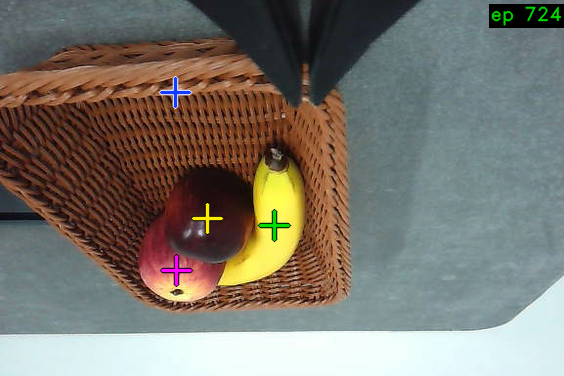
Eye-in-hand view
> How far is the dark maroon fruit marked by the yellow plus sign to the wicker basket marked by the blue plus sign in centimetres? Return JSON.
{"estimate_cm": 12.0}
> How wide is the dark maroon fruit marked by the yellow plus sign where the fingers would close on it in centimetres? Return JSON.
{"estimate_cm": 6.1}
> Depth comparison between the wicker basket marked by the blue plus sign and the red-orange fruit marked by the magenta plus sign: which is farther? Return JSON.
{"estimate": "red-orange fruit"}
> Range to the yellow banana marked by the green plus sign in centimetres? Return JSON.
{"estimate_cm": 31.7}
